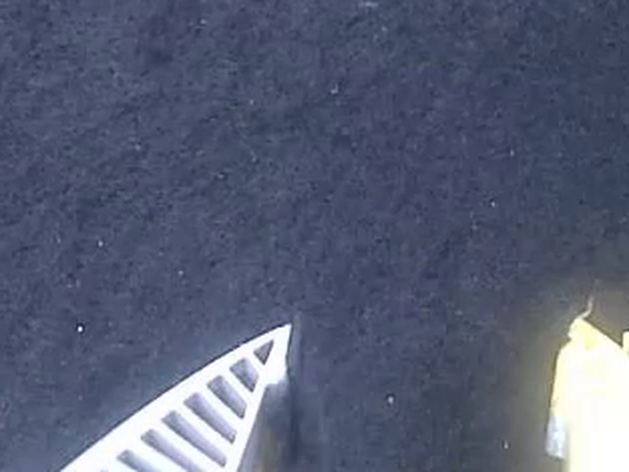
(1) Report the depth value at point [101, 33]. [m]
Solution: Around 0.207 m.
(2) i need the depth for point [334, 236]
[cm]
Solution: That's 18.8 cm.
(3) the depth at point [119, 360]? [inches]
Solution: Point [119, 360] sits about 7.0 in away.
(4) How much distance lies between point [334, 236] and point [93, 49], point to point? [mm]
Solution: Looks like 69 mm.
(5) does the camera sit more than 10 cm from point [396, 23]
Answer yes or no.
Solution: yes
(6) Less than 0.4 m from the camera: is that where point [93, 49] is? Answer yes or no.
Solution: yes
